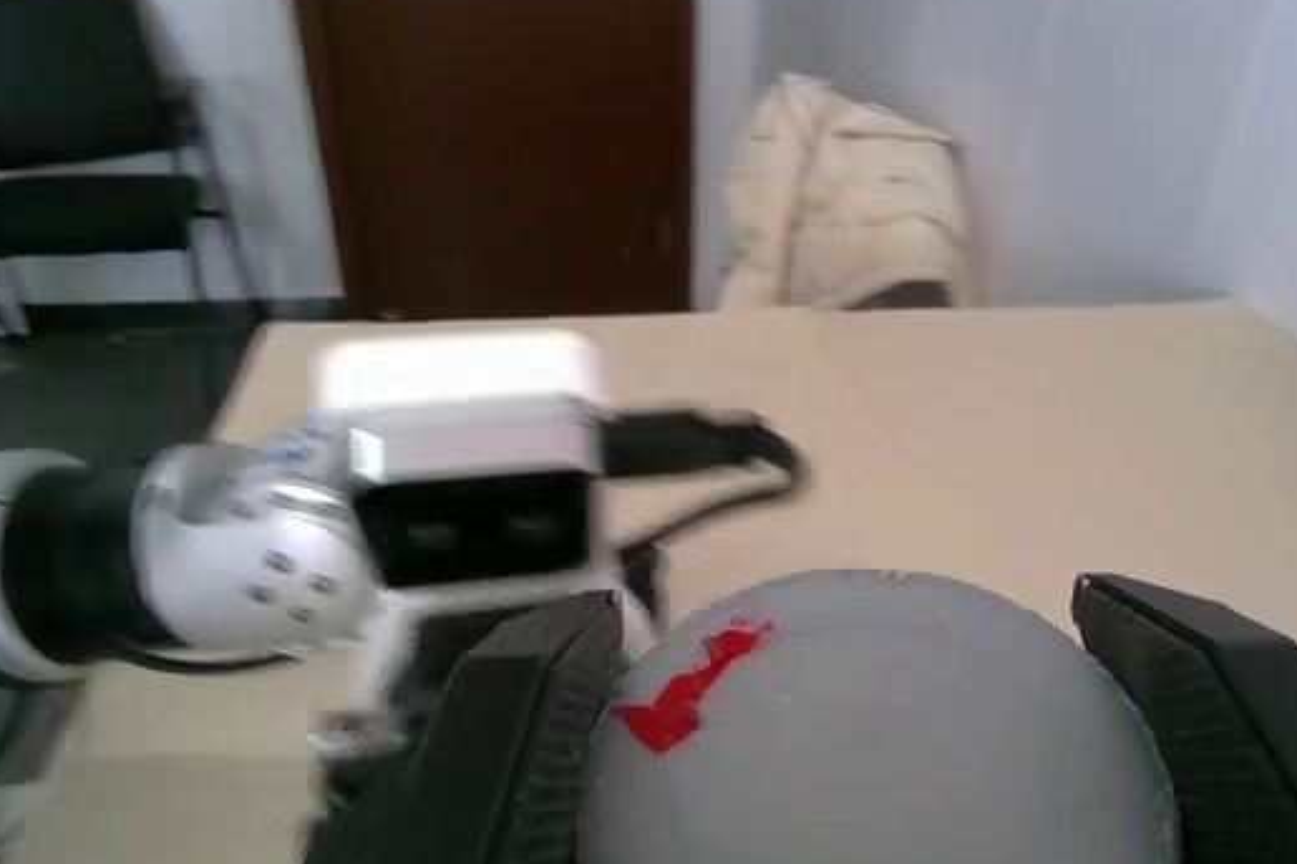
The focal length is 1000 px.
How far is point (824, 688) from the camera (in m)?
0.086
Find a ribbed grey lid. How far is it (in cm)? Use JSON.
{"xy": [882, 819], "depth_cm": 7.6}
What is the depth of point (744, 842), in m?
0.075
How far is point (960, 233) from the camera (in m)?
1.146
